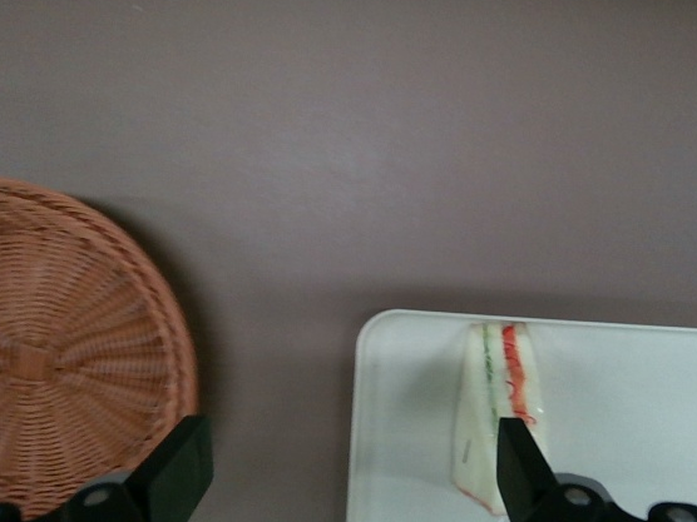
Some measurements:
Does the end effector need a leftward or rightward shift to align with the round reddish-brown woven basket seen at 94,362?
Left
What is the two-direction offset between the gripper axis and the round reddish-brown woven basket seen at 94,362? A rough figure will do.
Left: 23 cm, then down: 6 cm
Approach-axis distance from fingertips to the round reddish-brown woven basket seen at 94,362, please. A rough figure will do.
23 cm
